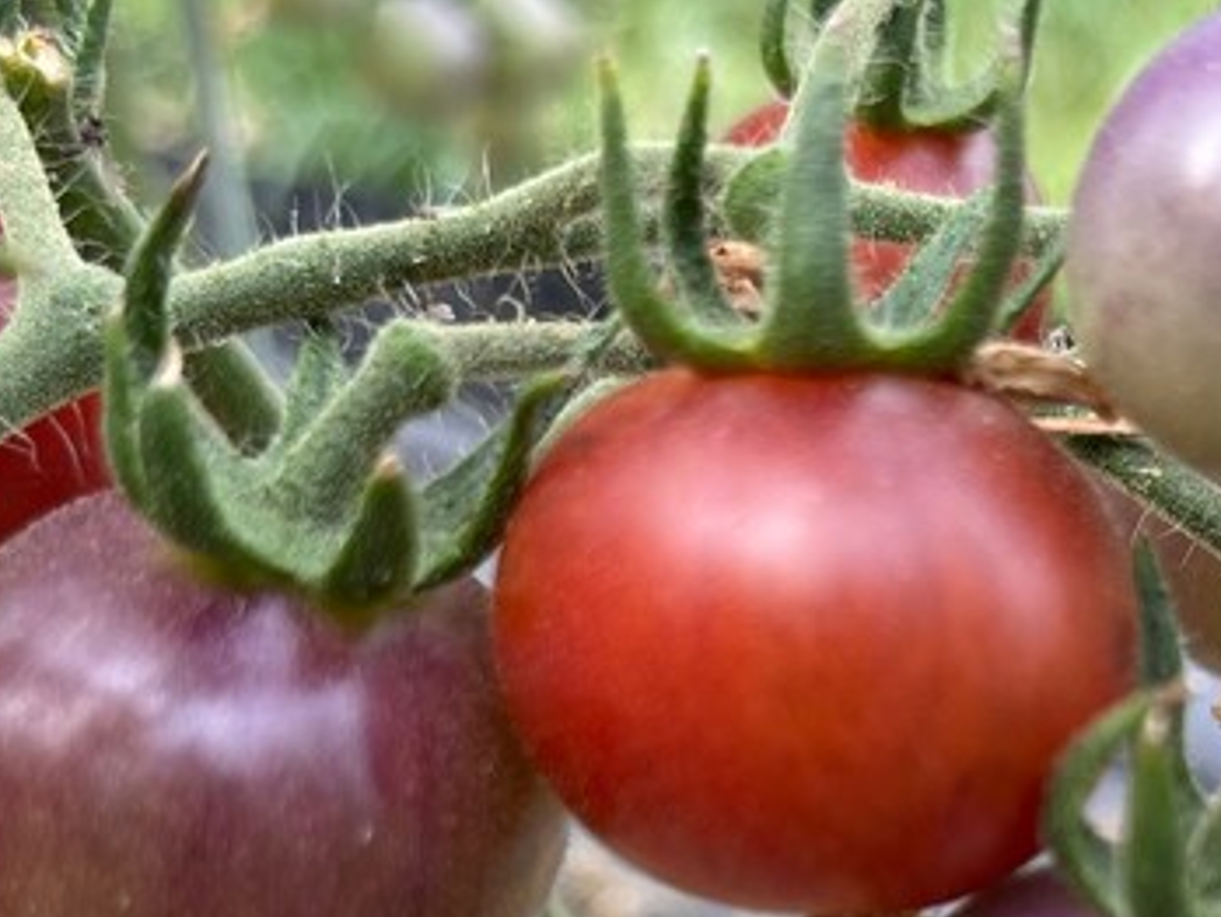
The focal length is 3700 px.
The width across the red tomato at pixel (809, 631) works out to 0.031 metres.
The camera is separated from the red tomato at pixel (809, 631) by 0.176 metres.
